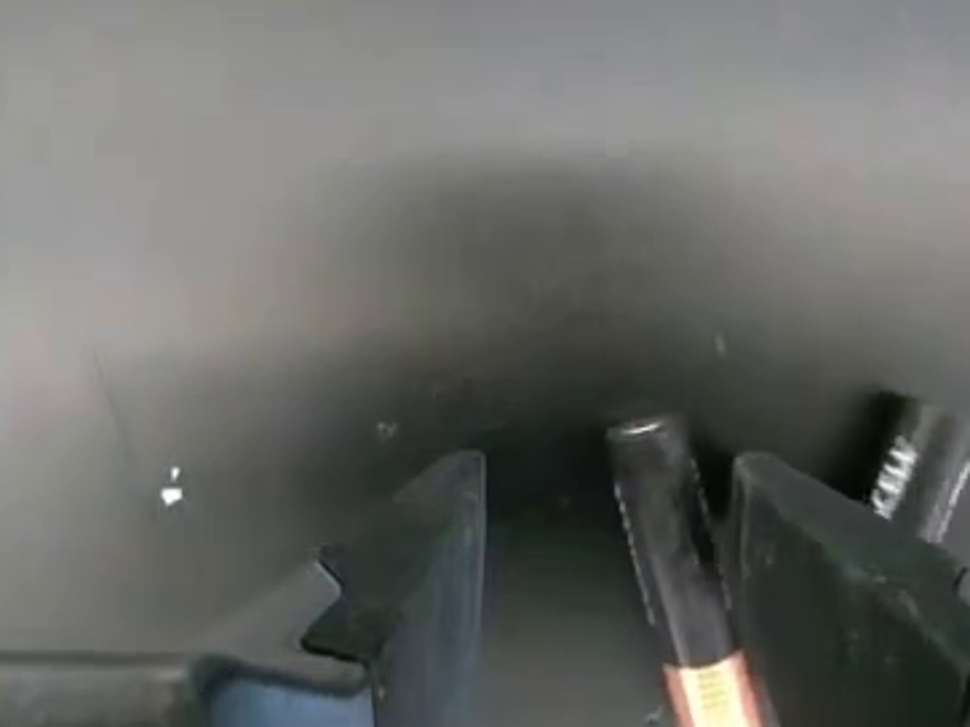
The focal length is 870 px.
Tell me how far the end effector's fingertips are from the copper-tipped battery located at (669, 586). ~13 millimetres
